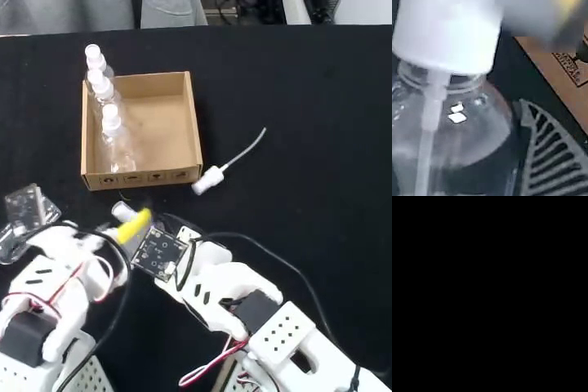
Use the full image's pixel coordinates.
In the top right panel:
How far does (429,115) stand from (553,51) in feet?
0.380

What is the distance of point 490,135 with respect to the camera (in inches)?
4.61

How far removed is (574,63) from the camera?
20.8 cm

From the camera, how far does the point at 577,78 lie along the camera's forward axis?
21.2 cm

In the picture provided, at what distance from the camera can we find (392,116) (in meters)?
0.112

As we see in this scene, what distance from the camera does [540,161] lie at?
0.110 metres

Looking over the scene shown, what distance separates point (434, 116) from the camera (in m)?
0.110

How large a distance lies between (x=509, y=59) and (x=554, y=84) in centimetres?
2.5

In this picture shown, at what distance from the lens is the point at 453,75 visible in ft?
0.354

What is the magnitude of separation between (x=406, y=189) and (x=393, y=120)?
0.057 ft

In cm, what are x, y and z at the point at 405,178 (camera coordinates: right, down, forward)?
(-2.1, 2.0, 11.3)

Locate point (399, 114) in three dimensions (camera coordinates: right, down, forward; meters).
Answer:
(-0.022, 0.004, 0.111)

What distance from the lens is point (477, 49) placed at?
10.7 cm

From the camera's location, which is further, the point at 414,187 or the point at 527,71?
the point at 527,71
